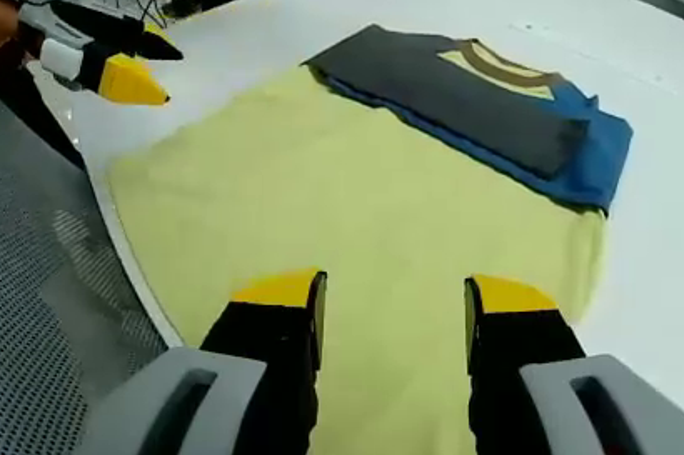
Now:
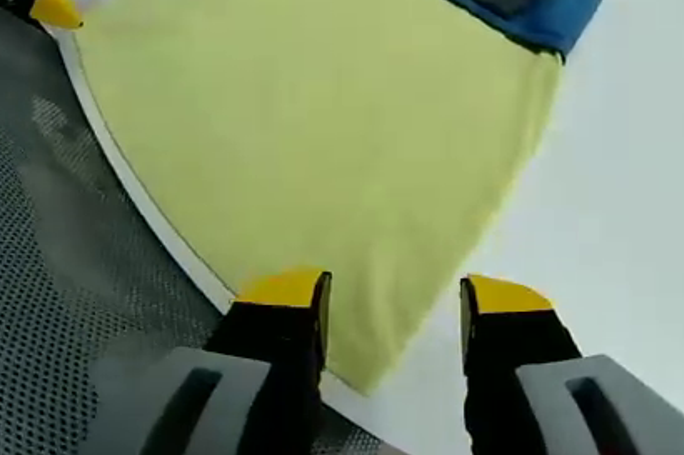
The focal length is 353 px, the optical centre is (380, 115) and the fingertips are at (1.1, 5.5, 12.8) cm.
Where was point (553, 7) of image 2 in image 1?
[590, 159]
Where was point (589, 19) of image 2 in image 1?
[624, 160]
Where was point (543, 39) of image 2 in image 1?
[584, 197]
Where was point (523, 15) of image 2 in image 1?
[563, 174]
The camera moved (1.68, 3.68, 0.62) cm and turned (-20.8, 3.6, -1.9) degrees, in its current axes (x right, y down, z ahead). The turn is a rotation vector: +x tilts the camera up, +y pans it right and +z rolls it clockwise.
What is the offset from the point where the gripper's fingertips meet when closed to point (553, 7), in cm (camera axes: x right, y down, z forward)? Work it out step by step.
In image 1: (590, 159)
Lens distortion: too large to triangulate
Depth: about 26.1 cm
Right of the camera: about 14.4 cm
Down from the camera: about -9.0 cm
From the fingertips = (right, down, depth) - fingertips = (14.4, -9.0, 26.1) - (1.1, 5.5, 12.8) = (13.3, -14.5, 13.3) cm
Would closing now pinch that exact spot? no
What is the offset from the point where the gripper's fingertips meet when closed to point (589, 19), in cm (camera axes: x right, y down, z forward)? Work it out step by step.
In image 1: (624, 160)
Lens distortion: too large to triangulate
Depth: about 26.7 cm
Right of the camera: about 18.6 cm
Down from the camera: about -8.6 cm
From the fingertips = (right, down, depth) - fingertips = (18.6, -8.6, 26.7) - (1.1, 5.5, 12.8) = (17.5, -14.1, 13.9) cm
Would closing now pinch that exact spot? no
